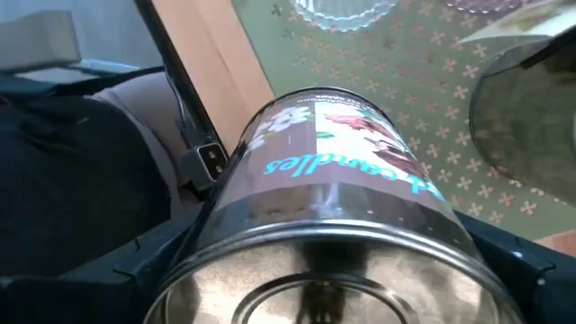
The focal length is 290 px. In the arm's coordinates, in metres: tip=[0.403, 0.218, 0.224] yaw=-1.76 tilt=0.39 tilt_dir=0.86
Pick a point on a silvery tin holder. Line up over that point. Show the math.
Silvery tin holder: at (333, 153)
Where the gripper would land: (322, 211)
Offset right in the image ≈ 0.009 m
Offset up in the image ≈ 0.026 m
Image right, in the arm's axes = (cos(yaw), sin(yaw)) = (cos(-1.76), sin(-1.76)) = (-0.188, -0.982)
Image up, in the arm's axes = (-sin(yaw), cos(yaw)) = (0.982, -0.188)
Move = offset right · image right + offset up · image up = 0.009 · (-0.188, -0.982) + 0.026 · (0.982, -0.188) = (0.024, -0.014) m
New position = tip + move = (0.403, 0.218) + (0.024, -0.014) = (0.427, 0.204) m
Length of the move = √(0.024² + (-0.014)²) = 0.028 m
Already lined up (within 0.02 m)? 0.028 ≥ 0.02, so no
